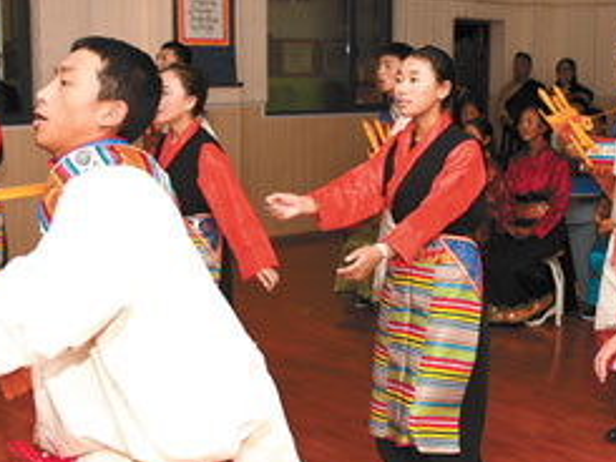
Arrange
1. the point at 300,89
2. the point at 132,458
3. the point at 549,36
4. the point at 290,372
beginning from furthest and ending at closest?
the point at 549,36 > the point at 300,89 > the point at 290,372 > the point at 132,458

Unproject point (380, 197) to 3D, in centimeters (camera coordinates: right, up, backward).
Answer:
(23, 11, -344)

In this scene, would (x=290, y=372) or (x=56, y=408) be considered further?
(x=290, y=372)

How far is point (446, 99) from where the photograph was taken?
11.1ft

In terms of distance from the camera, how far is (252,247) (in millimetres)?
3636

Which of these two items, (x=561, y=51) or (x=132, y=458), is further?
(x=561, y=51)

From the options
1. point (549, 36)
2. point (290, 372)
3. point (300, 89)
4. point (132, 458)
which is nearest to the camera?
point (132, 458)

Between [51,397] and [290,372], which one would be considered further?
[290,372]

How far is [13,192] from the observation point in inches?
84.7

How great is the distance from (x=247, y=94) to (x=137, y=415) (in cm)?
725

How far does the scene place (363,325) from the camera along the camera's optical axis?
252 inches

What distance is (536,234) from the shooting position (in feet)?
20.8

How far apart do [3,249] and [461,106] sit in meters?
2.94

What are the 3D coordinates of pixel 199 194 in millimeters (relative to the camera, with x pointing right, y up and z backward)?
(-373, 128, -3887)

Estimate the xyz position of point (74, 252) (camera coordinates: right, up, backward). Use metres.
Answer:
(-0.33, -0.03, -1.61)

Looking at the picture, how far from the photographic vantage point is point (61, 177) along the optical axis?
1852 millimetres

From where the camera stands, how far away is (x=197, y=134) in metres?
3.90

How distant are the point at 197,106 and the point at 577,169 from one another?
3711 millimetres

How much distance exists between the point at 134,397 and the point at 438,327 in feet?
5.63

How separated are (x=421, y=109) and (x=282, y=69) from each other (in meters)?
6.26

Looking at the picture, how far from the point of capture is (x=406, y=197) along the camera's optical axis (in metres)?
3.31

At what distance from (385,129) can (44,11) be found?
3.02 metres

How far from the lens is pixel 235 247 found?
3663mm
